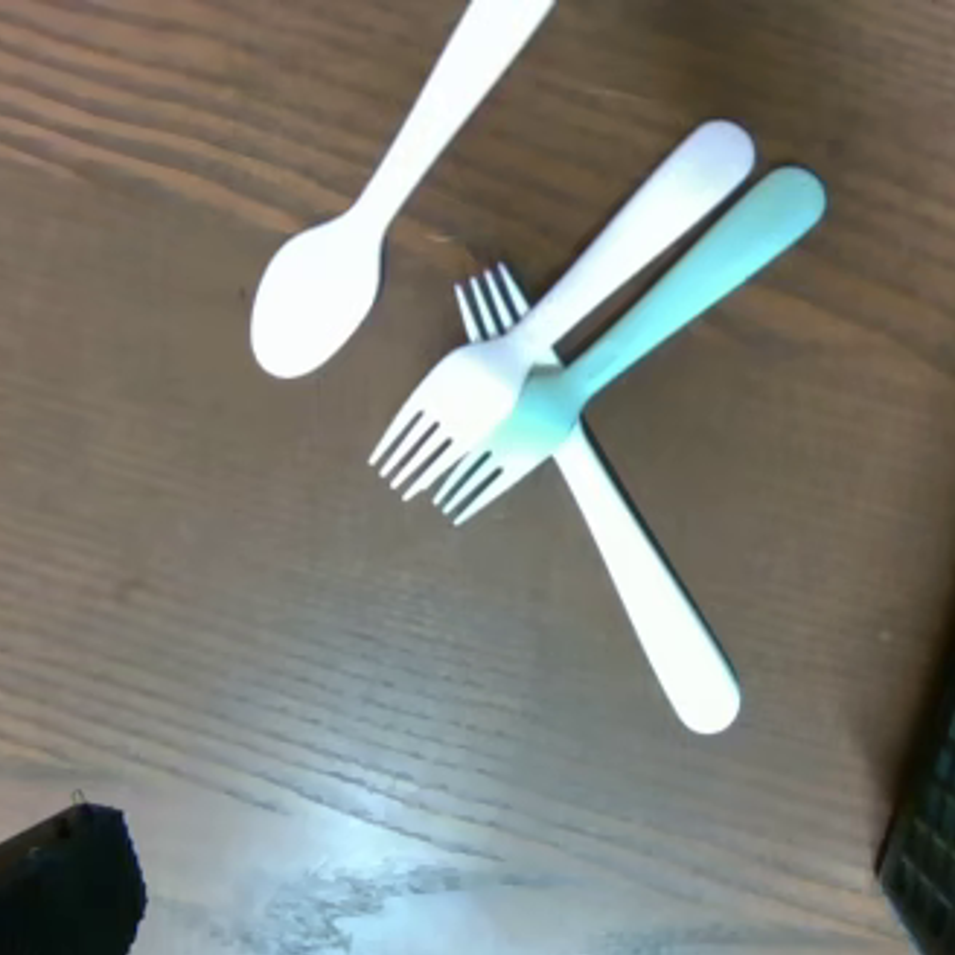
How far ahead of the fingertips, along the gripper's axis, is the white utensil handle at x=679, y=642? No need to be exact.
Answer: Approximately 19 cm.
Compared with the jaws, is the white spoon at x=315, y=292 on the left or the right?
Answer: Left.
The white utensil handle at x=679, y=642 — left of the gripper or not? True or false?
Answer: False.
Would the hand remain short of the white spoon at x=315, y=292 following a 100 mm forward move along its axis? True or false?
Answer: True.
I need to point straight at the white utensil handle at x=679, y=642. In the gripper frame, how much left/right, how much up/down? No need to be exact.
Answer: 4 cm to the right, 10 cm down.
